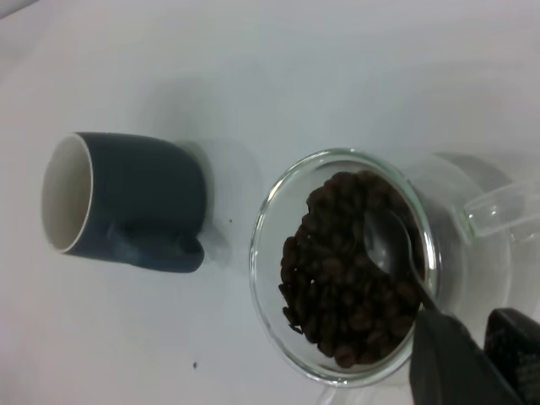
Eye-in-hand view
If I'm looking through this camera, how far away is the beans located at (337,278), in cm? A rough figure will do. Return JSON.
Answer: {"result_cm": 21}
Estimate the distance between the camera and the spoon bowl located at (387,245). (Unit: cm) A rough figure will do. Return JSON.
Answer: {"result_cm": 19}
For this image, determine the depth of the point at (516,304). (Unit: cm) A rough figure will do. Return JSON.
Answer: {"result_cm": 22}
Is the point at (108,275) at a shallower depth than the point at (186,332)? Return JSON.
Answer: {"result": false}
